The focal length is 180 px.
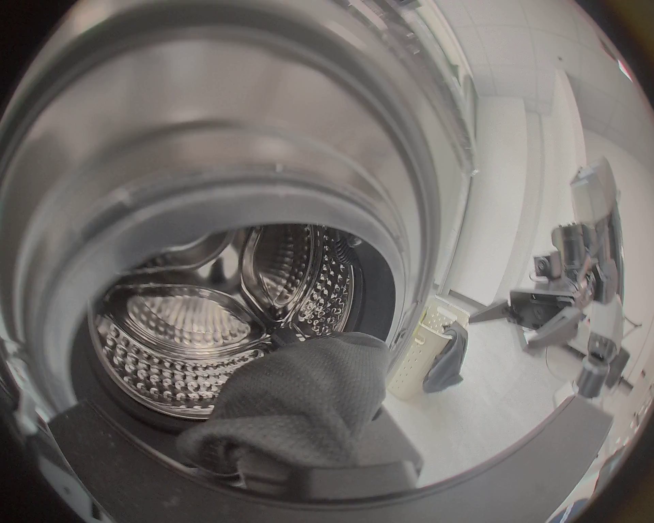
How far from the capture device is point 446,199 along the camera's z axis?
0.18 meters

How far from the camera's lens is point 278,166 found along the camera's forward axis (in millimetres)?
63

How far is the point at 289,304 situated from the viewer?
0.50 metres

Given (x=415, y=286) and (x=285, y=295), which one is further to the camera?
(x=285, y=295)

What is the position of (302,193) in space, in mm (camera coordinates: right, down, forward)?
(-10, -29, 71)

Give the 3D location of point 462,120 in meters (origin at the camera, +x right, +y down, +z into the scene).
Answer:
(0.153, -0.159, 0.135)

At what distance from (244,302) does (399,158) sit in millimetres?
401

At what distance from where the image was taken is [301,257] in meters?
0.47

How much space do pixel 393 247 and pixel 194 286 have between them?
361 millimetres

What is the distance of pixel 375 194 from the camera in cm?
10.5

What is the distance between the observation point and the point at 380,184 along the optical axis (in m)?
0.10

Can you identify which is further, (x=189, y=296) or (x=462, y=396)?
(x=462, y=396)

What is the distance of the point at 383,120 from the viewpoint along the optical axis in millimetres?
84

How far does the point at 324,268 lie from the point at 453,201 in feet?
1.05

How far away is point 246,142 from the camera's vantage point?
0.174ft

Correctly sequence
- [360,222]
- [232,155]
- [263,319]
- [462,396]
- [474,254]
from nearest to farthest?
[232,155] < [360,222] < [263,319] < [462,396] < [474,254]

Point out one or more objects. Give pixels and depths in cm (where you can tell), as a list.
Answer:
- basket [419,354]: 52.4 cm
- drum [197,319]
- garment [306,401]

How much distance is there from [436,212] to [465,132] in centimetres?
11.7
